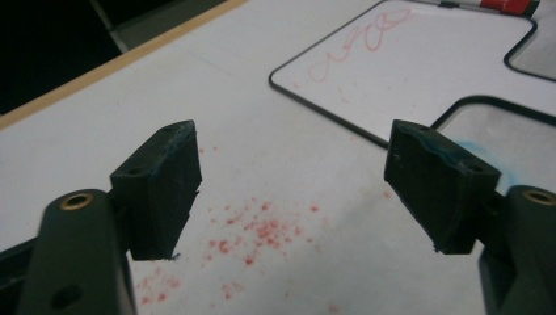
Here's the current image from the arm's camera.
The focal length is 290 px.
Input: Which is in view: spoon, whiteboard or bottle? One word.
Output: Whiteboard
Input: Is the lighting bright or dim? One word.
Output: Dim
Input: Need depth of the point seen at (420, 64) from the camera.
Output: About 248 mm
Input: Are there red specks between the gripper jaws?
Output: Yes, there are red specks on the white surface between the jaws.
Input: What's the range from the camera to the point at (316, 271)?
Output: About 155 mm
